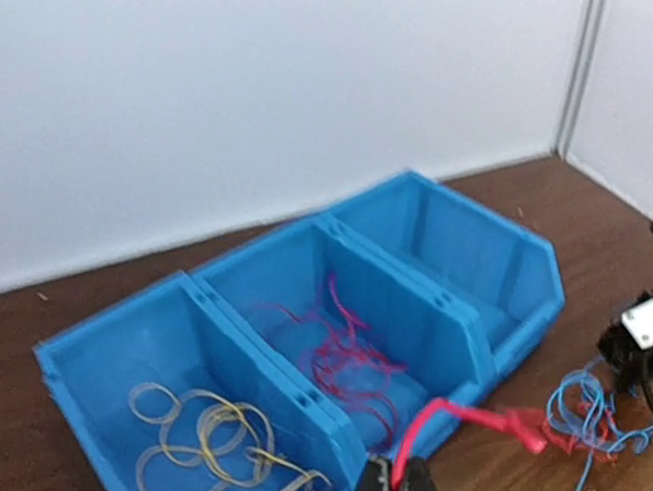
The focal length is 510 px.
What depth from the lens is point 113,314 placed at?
40.3 cm

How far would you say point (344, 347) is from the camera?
52.5 cm

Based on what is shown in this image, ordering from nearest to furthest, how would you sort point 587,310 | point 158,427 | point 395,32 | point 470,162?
point 158,427 < point 587,310 < point 395,32 < point 470,162

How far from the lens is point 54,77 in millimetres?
504

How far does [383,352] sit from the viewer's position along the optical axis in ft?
1.683

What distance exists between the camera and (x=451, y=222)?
1.891 feet

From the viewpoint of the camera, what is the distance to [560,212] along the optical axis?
741 millimetres

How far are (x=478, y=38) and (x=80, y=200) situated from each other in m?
0.625

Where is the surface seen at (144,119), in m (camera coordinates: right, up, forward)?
(-0.225, 0.150, 0.583)

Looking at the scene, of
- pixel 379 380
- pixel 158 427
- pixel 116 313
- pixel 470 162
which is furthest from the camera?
pixel 470 162

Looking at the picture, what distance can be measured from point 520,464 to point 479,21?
623 millimetres

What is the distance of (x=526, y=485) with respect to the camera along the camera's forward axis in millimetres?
395

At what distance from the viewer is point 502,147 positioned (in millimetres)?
882

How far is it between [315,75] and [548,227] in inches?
15.96

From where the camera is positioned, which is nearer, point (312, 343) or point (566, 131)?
point (312, 343)

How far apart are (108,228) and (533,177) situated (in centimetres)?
68.6

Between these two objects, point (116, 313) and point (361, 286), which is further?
point (361, 286)

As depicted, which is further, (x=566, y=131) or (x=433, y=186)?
(x=566, y=131)

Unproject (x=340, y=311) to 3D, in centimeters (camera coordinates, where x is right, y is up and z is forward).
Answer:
(1.4, -7.2, 54.7)

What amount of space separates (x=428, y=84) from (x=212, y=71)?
1.091ft

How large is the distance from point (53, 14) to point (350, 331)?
0.479 metres

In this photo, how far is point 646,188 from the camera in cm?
78.2

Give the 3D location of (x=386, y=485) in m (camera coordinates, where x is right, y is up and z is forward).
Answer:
(0.010, -0.043, 0.083)
